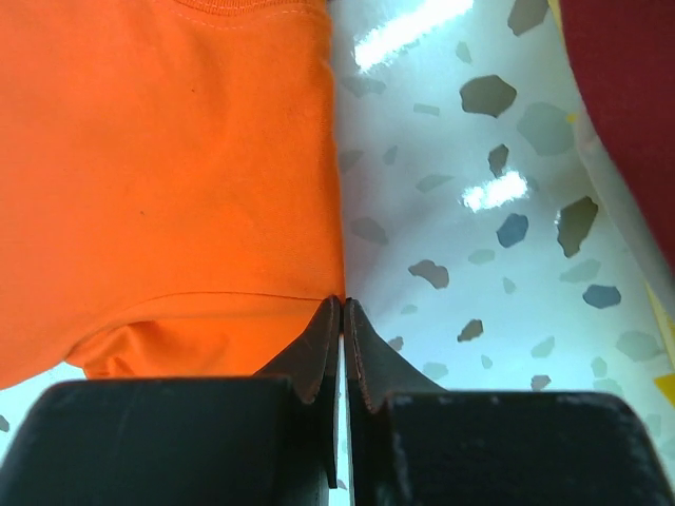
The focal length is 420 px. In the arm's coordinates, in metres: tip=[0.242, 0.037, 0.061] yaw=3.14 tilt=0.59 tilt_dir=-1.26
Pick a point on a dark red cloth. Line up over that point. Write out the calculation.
Dark red cloth: pixel (619, 41)
Going straight down, the gripper lands at: (365, 262)
Offset right in the picture ≈ 0.088 m
Offset up in the picture ≈ 0.090 m
Picture right, in the arm's axes = (cos(yaw), sin(yaw)) = (cos(3.14), sin(3.14)) = (-1.000, 0.002)
Picture up, in the arm's axes = (-sin(yaw), cos(yaw)) = (-0.002, -1.000)
Move = offset right × picture right + offset up × picture up = 0.088 × (-1.000, 0.002) + 0.090 × (-0.002, -1.000) = (-0.088, -0.090) m
New position = tip + move = (0.242, 0.037) + (-0.088, -0.090) = (0.154, -0.053) m
Distance to move = √((-0.088)² + (-0.090)²) = 0.126 m
Lined up to begin with (within 0.02 m)? 0.126 ≥ 0.02, so no
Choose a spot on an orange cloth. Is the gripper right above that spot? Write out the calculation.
Orange cloth: pixel (172, 237)
Going straight down, the gripper lands at: (365, 262)
Offset right in the picture ≈ -0.089 m
Offset up in the picture ≈ 0.013 m
Picture right, in the arm's axes = (cos(yaw), sin(yaw)) = (cos(3.14), sin(3.14)) = (-1.000, 0.002)
Picture up, in the arm's axes = (-sin(yaw), cos(yaw)) = (-0.002, -1.000)
Move = offset right × picture right + offset up × picture up = -0.089 × (-1.000, 0.002) + 0.013 × (-0.002, -1.000) = (0.089, -0.013) m
New position = tip + move = (0.242, 0.037) + (0.089, -0.013) = (0.331, 0.024) m
Distance to move = √(0.089² + (-0.013)²) = 0.090 m
Lined up (within 0.02 m)? 0.090 ≥ 0.02, so no
